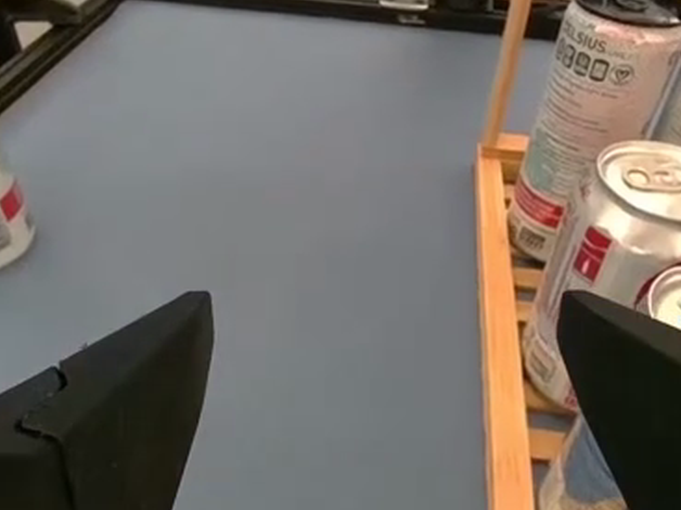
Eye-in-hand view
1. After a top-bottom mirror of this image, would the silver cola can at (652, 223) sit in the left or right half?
right
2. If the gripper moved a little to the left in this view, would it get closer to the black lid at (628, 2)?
no
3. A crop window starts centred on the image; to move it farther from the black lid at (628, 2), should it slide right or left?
left
